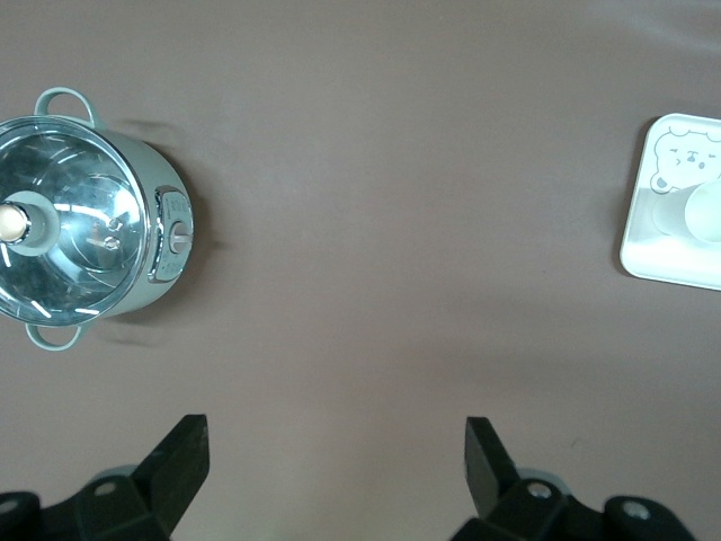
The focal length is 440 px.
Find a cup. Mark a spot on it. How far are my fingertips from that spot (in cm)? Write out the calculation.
Where the fingertips would meet: at (336, 440), depth ≈ 16.4 cm
Cup: at (687, 213), depth ≈ 50.8 cm
Ahead = object depth - fingertip depth = 50.8 - 16.4 = 34.4 cm
Right of the fingertips ≈ 39.1 cm
Down from the fingertips ≈ -13.5 cm
Distance = √(ahead² + right² + down²) = √(34.4² + 39.1² + (-13.5)²) = 53.8 cm
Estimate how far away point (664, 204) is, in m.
0.57
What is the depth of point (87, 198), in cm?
55.5
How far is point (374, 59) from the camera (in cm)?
59.2
